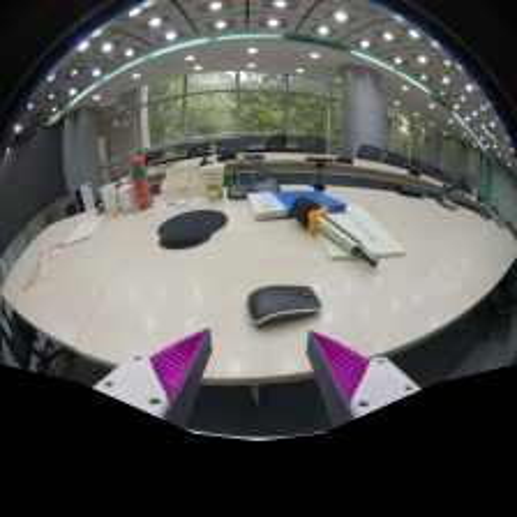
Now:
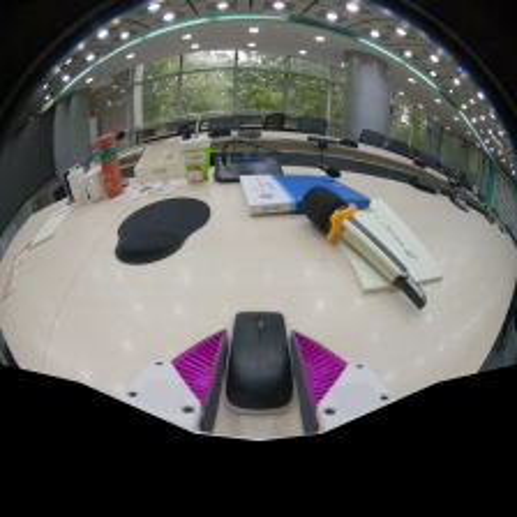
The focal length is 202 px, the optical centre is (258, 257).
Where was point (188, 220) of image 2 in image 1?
[212, 223]
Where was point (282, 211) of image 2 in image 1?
[279, 216]
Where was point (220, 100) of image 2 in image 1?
[224, 121]
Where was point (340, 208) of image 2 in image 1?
[315, 209]
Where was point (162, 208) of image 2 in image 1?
[191, 217]
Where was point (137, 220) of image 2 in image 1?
[172, 224]
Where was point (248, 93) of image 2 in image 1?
[250, 113]
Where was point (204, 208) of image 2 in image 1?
[222, 216]
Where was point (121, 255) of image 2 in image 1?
[165, 244]
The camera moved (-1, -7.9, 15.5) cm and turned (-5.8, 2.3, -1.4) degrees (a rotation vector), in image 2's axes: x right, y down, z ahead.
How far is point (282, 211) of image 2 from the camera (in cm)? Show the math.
Match in image 1: (279, 216)
Lens distortion: small
Without the rotation = (279, 216) rotated by (5.8, -2.3, 1.4) degrees = (273, 195)
Shift in y = 195 − 211 = -16 px
Pixels from centre = 195 − 257 = -62 px
Depth = (focal length × move down − pixels from centre × move ahead) / shift = (202 × (-7.9) − (-62) × 15.5) / (-16) = (-1595.8 − (-961)) / (-16) = -634.8 / (-16) = 39.7 cm
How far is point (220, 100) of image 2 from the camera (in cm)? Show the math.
Match in image 1: (224, 121)
Lens distortion: too large to triangulate
Depth ≈ 368.6 cm
